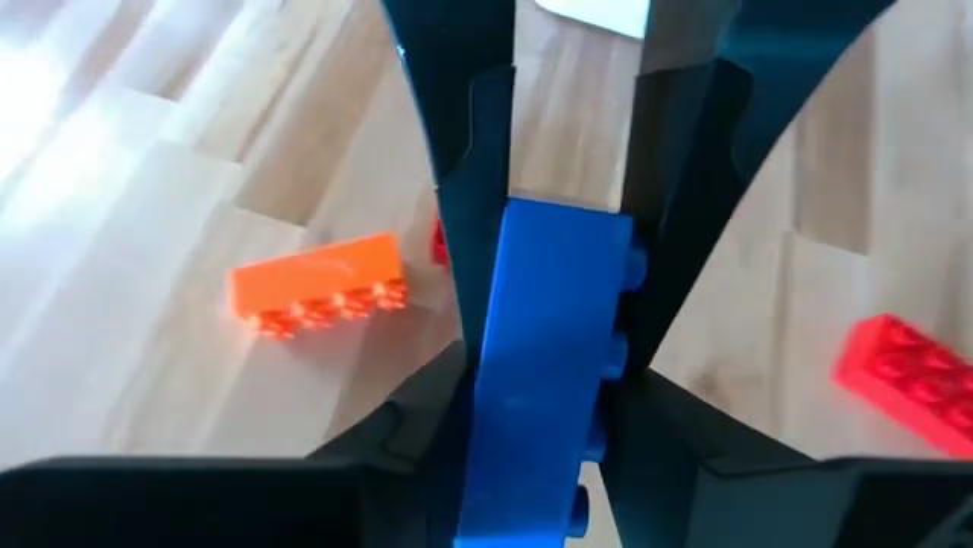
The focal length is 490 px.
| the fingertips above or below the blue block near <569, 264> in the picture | below |
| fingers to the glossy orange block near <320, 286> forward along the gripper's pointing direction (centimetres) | 8 |
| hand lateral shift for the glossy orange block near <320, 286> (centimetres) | left: 8 |
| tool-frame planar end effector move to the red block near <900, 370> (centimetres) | right: 15, down: 5 |
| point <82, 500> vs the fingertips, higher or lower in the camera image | lower |
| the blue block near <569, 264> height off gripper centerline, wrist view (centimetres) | up: 3 |
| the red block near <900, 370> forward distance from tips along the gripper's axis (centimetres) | 8 |
